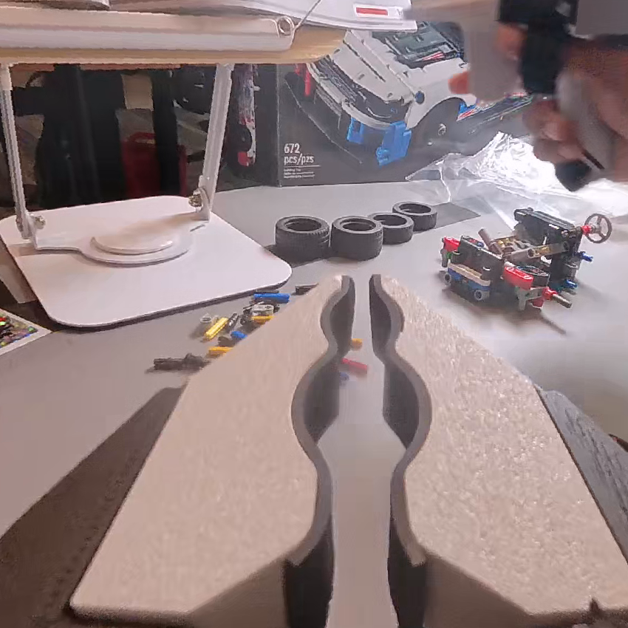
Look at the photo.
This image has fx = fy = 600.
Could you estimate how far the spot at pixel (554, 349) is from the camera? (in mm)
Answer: About 367 mm.
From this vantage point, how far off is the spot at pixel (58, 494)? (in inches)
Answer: I'd say 3.1 in.
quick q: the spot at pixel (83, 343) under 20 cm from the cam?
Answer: No
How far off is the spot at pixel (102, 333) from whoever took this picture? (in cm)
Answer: It's roughly 37.3 cm from the lens.
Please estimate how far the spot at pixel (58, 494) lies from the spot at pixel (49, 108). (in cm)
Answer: Around 162.7 cm.
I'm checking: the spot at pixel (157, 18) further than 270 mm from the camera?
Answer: Yes
